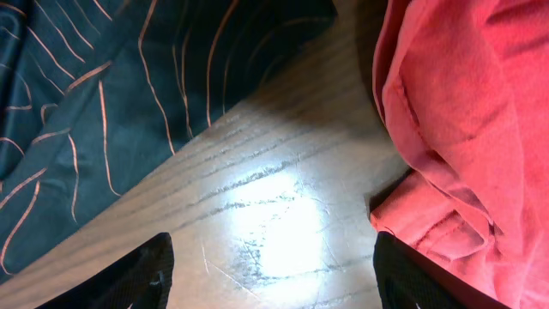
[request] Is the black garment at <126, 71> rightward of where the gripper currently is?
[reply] No
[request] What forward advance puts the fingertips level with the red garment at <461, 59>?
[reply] Looks like 42 mm.
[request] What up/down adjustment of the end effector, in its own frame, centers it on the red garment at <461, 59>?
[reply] Go 60 mm up.
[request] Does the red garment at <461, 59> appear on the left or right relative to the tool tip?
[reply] Pretty sure it's right.
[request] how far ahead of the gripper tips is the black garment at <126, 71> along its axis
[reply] Still 53 mm.
